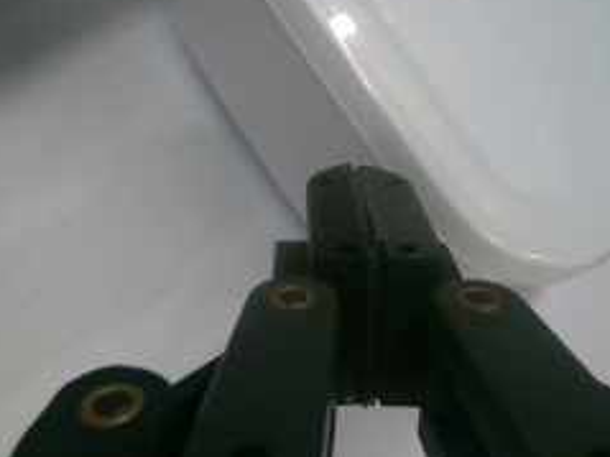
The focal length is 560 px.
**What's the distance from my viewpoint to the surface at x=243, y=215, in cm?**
Depth: 15.0 cm.

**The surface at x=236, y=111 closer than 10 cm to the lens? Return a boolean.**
False

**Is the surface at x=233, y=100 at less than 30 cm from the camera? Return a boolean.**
True

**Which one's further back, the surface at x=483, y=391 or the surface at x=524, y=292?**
I think the surface at x=524, y=292.

